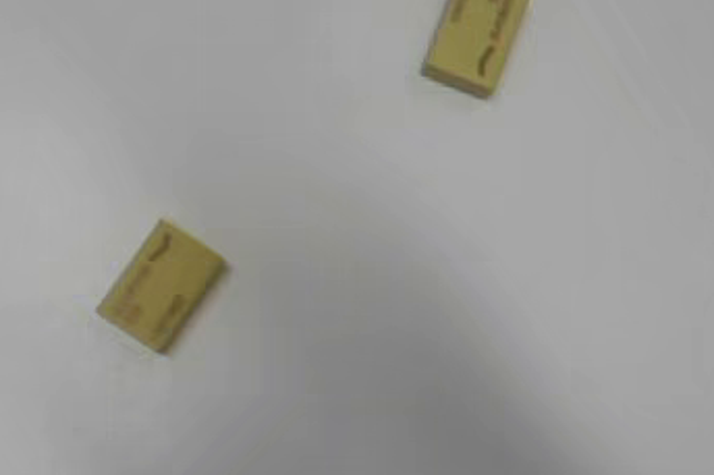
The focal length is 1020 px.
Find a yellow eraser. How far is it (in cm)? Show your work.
Pixel: (486, 7)
Edges: (443, 18), (510, 45)
Size in pixels = √((510 − 443)² + (45 − 18)²) = 72 px
Actual size ≈ 2.2 cm
Depth = focal length × actual size / size in pixels = 1020 × 2.2 / 72 = 31.2 cm
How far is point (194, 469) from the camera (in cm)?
29.5
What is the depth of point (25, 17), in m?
0.303
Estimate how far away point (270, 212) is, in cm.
30.3
